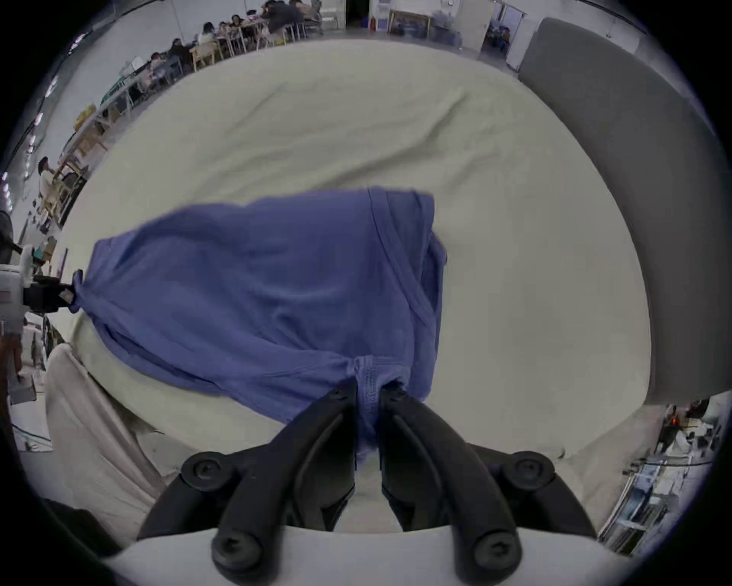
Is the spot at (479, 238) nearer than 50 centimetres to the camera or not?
yes
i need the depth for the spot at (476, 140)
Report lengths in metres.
0.260 metres
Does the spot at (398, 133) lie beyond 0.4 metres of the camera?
no
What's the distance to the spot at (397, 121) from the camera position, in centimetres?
25.9 centimetres
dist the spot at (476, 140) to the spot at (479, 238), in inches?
7.4 inches
